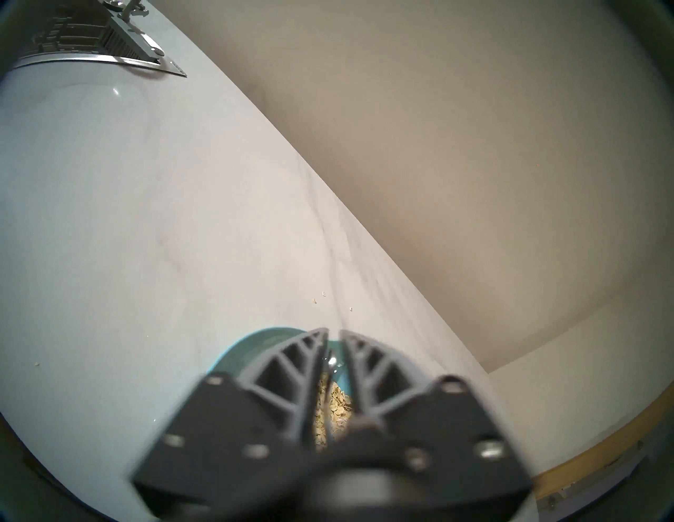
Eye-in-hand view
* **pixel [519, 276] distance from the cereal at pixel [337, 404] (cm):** 107.4
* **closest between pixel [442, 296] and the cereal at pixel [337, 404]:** cereal at pixel [337, 404]
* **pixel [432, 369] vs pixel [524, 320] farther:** pixel [524, 320]
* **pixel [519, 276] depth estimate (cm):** 101.1
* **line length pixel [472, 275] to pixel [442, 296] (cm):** 15.4
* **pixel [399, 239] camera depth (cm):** 101.2
